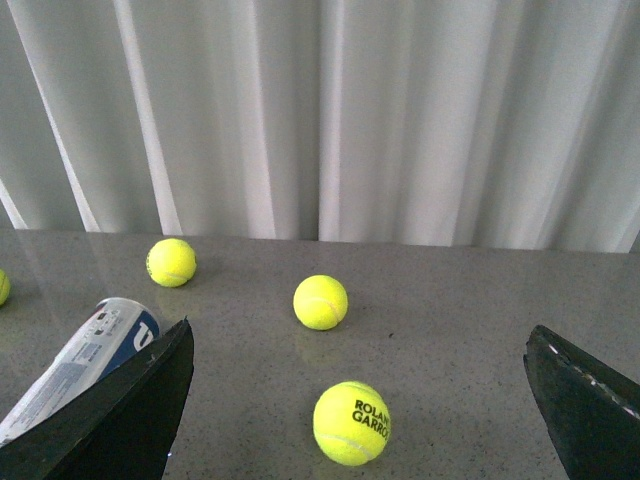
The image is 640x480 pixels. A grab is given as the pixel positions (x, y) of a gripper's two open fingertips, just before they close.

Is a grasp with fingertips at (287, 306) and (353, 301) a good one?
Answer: Yes

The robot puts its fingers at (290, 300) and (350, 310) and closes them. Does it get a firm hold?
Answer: Yes

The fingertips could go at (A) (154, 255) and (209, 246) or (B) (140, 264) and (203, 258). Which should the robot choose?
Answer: B

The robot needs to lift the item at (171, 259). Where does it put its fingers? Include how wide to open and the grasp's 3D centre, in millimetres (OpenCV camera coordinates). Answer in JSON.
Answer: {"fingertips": [[138, 266], [202, 264]], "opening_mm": 90, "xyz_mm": [-214, 29, 568]}

